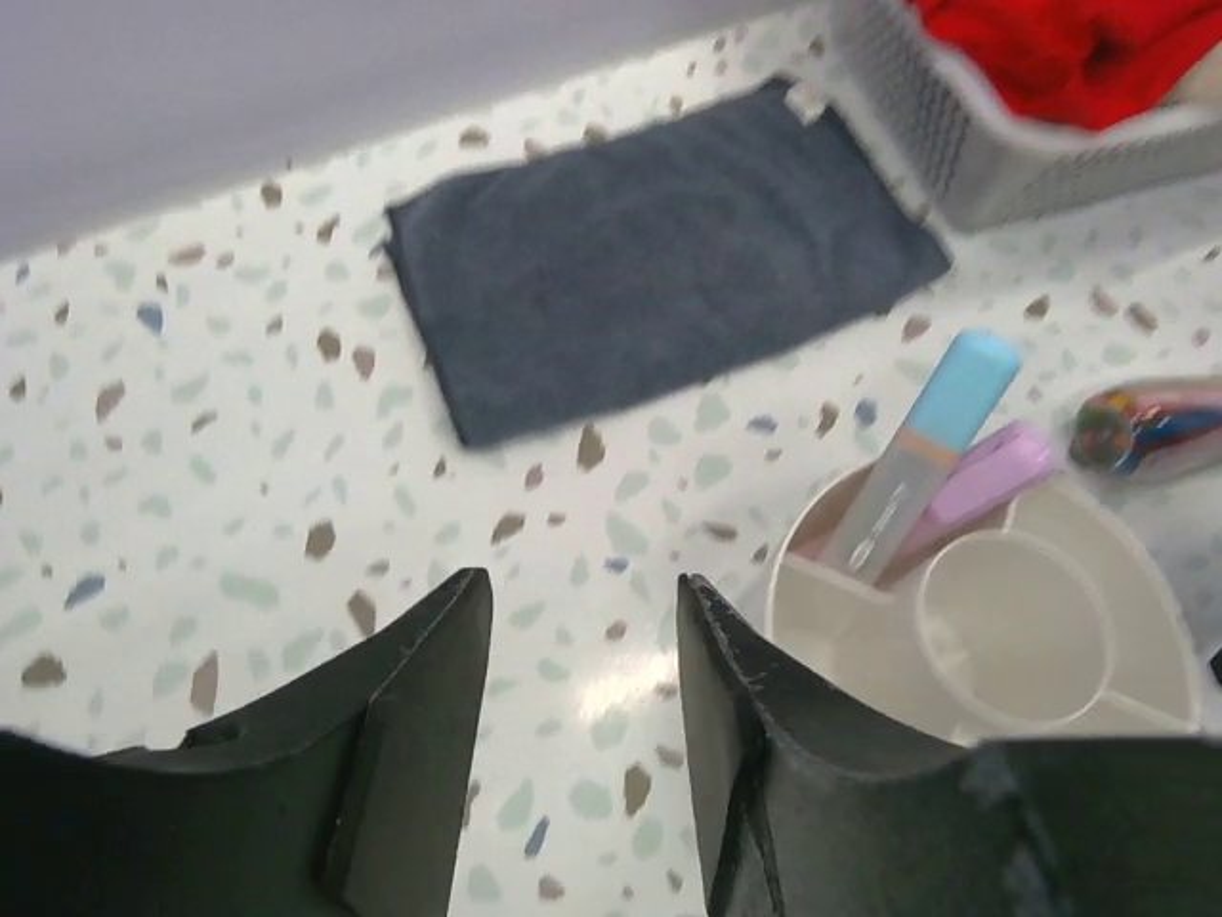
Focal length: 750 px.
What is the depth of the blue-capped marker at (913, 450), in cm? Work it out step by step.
True span ≈ 2.3 cm
Endpoints: (894, 438), (948, 473)
Span in the image = √((948 - 894)² + (473 - 438)²) = 64 px
Depth = focal length · true span / span in the image = 750 · 2.3 / 64 = 27.0 cm
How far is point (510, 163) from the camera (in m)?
0.453
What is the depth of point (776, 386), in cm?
40.3
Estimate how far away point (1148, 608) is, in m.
0.267
